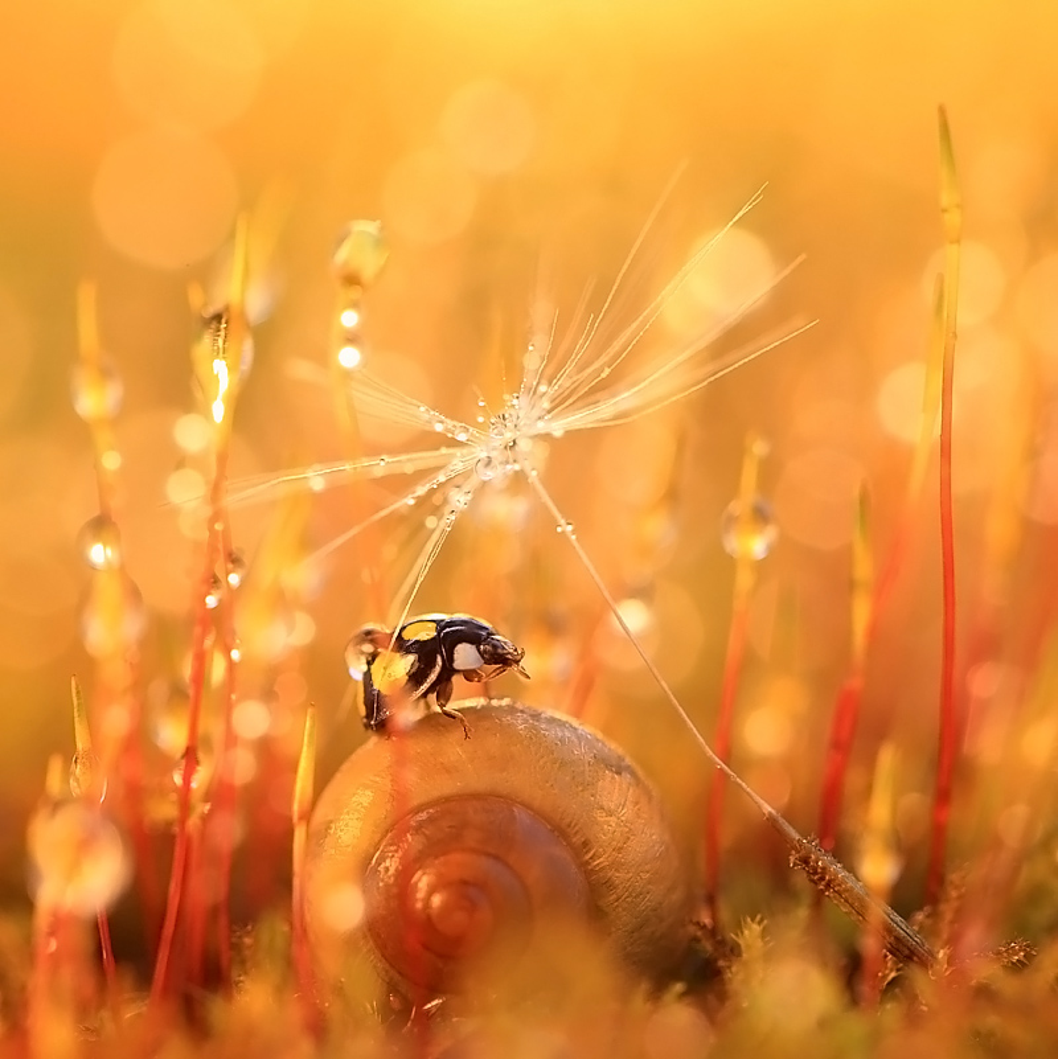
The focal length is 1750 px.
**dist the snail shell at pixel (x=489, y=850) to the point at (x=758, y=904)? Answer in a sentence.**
It comes to 0.010 m.

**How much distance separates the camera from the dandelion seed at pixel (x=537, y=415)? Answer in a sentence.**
It's 0.043 m away.

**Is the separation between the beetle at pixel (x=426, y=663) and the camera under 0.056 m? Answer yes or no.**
yes

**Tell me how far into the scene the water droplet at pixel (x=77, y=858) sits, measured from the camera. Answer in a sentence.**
I'd estimate 0.034 m.

